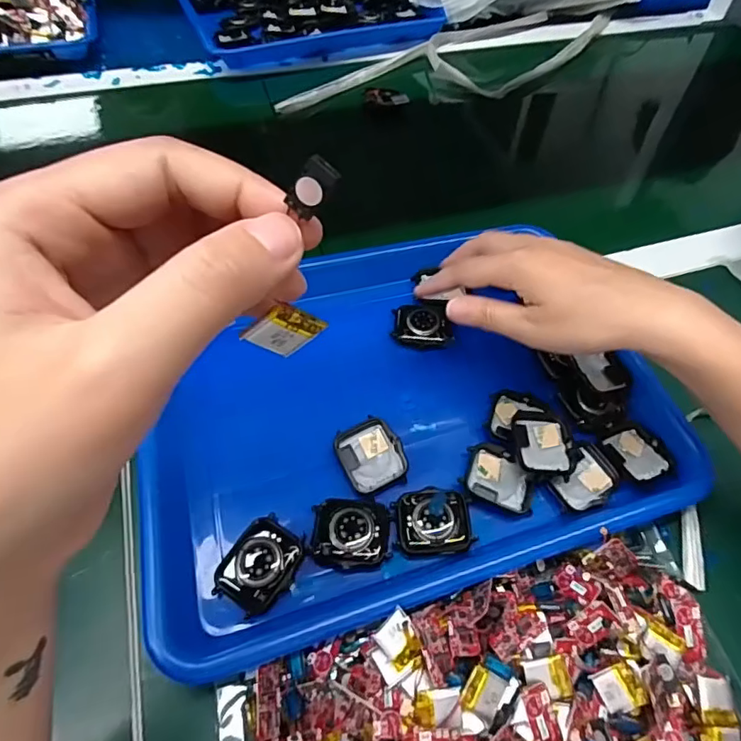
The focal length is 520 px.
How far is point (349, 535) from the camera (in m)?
0.29
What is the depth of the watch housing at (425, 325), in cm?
38.3
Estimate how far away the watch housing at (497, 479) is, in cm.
32.0
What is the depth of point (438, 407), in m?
0.34
